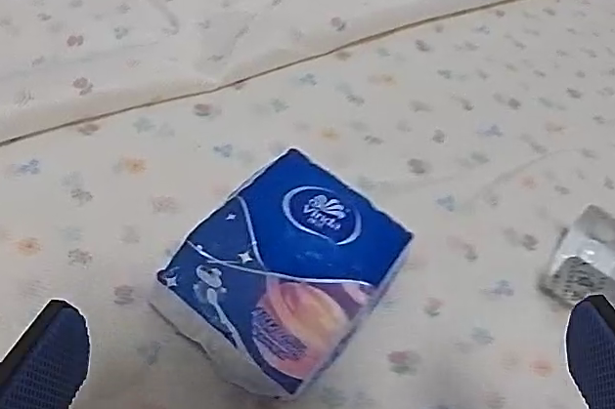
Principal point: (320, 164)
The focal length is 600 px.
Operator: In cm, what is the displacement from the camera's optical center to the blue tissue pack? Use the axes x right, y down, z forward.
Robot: -1.2, 4.0, 17.6
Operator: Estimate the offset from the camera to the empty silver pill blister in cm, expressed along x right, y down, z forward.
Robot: 10.3, 4.9, 20.1
